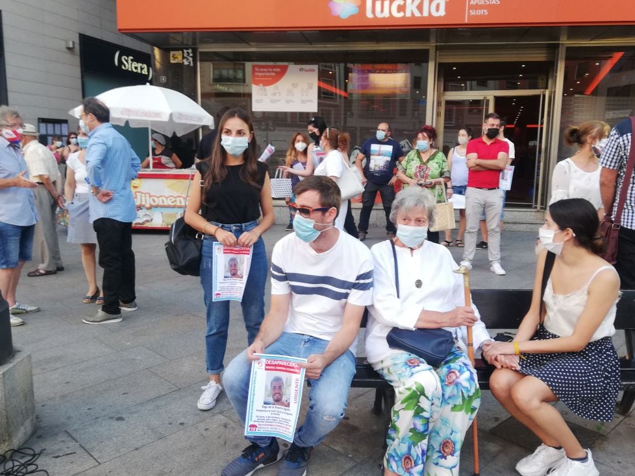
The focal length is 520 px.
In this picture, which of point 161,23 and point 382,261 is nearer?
point 382,261

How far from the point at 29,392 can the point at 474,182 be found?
5.34 metres

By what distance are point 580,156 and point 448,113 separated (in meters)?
6.43

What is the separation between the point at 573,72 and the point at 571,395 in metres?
9.53

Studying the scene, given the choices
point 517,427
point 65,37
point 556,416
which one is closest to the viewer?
point 556,416

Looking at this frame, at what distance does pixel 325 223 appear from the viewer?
8.68 feet

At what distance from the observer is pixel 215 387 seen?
3.42 metres

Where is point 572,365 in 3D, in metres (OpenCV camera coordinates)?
(1.30, 0.65, 2.60)

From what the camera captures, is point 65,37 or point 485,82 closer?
point 485,82

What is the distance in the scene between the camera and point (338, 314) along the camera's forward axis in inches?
109

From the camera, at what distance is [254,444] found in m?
2.69

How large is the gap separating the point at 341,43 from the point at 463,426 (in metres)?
9.60

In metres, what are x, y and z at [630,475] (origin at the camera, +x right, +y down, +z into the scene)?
(1.61, 1.22, 2.64)

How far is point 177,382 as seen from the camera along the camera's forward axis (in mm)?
3699

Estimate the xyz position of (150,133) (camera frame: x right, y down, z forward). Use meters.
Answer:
(-3.49, -2.18, 10.85)

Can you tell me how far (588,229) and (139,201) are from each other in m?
8.32

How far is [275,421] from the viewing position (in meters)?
2.47

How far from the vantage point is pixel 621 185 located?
346cm

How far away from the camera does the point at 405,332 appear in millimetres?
2627

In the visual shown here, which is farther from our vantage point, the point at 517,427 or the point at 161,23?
the point at 161,23

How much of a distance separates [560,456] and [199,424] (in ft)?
6.65

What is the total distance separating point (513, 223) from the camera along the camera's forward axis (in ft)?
33.2

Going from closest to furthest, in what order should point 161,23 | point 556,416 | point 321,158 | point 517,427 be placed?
point 556,416, point 517,427, point 321,158, point 161,23
